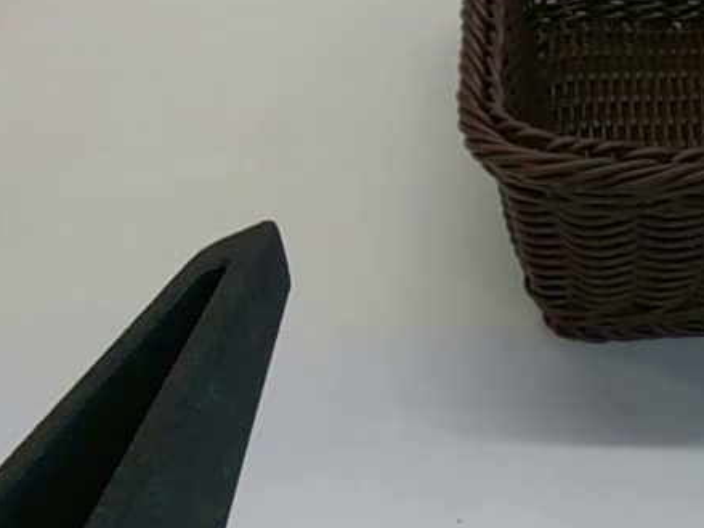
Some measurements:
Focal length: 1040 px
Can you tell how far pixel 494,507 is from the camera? About 32.8 cm.
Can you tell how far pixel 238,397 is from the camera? About 11.3 cm.
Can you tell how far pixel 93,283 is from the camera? About 45.0 cm.
